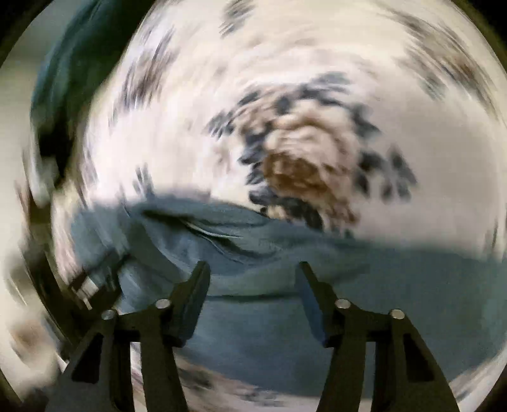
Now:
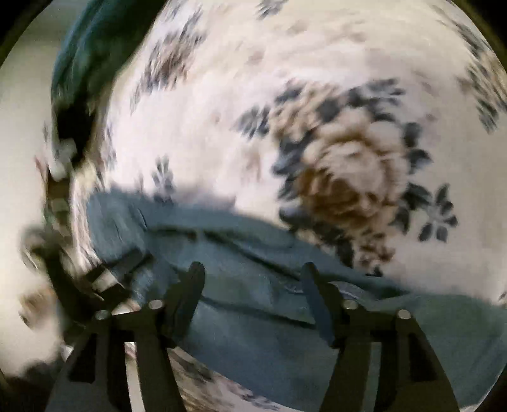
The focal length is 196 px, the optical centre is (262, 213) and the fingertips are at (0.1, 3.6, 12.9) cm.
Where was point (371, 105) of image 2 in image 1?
[320, 94]
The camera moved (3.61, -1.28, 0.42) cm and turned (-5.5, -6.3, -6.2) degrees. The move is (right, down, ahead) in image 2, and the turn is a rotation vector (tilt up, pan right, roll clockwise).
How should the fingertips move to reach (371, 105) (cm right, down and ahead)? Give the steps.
In image 1: (320, 94)
Lens distortion: too large to triangulate
Estimated depth ~ 11.0 cm
Right of the camera ~ 7.9 cm
Down from the camera ~ -7.9 cm
Offset = (right, down, depth) - fingertips = (7.9, -7.9, 11.0) - (0.1, 3.6, 12.9) = (7.8, -11.5, -1.9) cm
Would closing now pinch that exact spot? no
